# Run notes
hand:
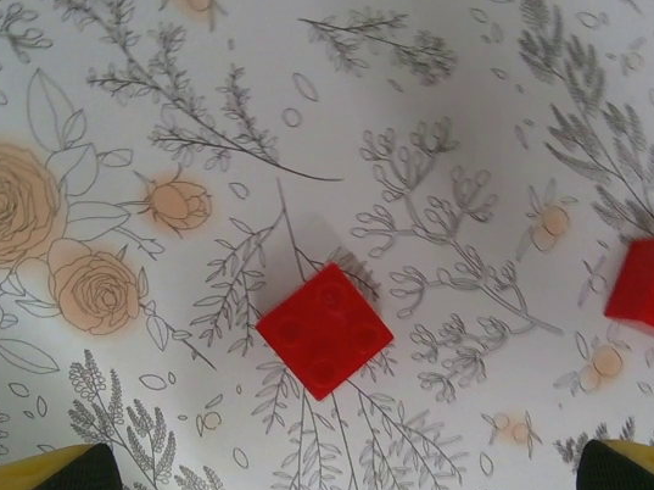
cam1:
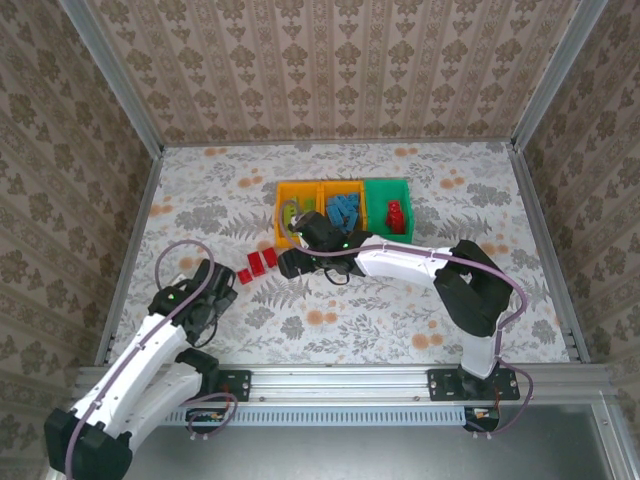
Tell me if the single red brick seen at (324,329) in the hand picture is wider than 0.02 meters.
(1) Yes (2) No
1
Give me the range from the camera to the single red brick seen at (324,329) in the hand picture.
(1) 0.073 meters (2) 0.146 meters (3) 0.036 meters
2
